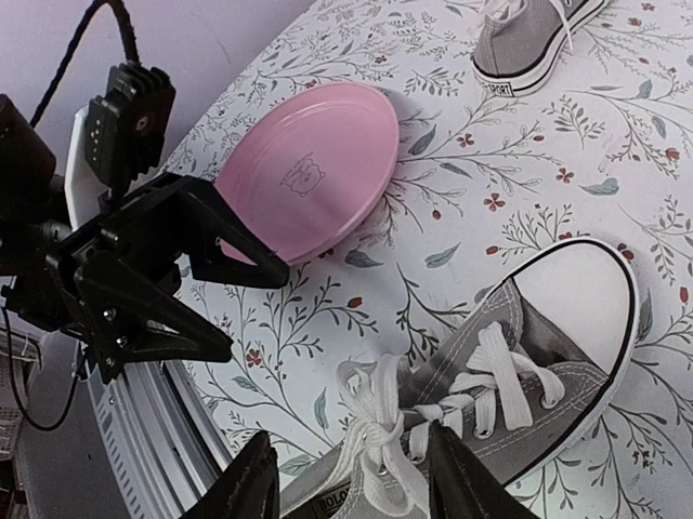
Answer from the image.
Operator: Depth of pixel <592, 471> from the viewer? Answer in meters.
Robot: 0.143m
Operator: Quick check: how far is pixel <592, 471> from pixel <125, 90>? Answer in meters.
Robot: 0.284m
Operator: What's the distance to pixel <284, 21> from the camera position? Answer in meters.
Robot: 0.579m
